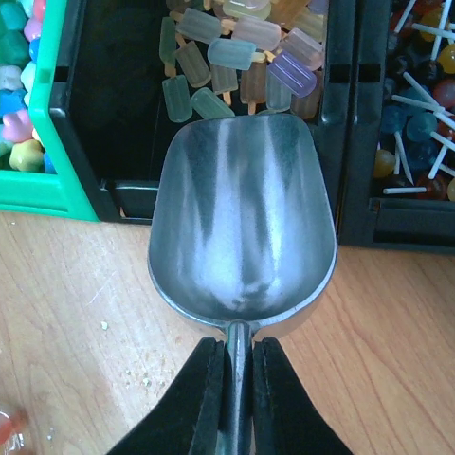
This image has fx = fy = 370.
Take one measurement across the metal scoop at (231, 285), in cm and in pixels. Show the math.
Physical size ≈ 4.8 cm
Opposite edges: (162, 295), (331, 273)
Size in the image = √((331 − 162)² + (295 − 273)²) = 170 px
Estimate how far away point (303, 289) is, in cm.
10.6
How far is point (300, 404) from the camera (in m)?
0.06
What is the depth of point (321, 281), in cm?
10.5
